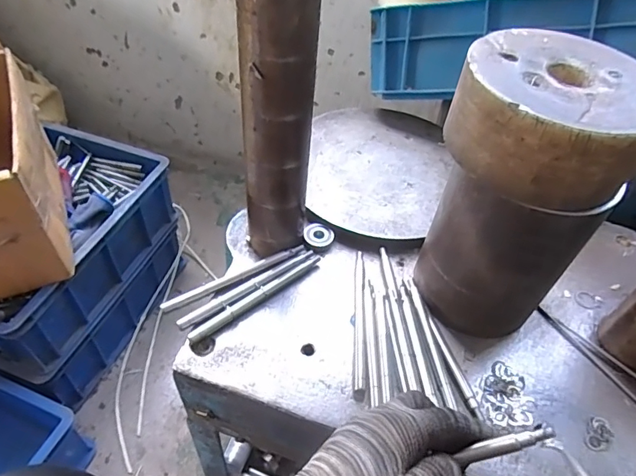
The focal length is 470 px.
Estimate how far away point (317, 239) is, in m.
0.540
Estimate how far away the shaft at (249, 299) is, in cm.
49.0
